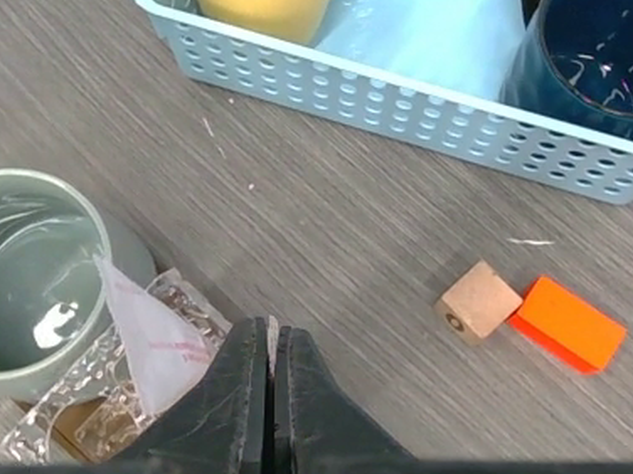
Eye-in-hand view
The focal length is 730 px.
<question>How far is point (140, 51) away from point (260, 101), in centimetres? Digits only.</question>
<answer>8.2</answer>
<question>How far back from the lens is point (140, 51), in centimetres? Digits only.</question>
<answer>44.4</answer>
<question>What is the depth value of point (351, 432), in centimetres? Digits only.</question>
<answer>8.8</answer>
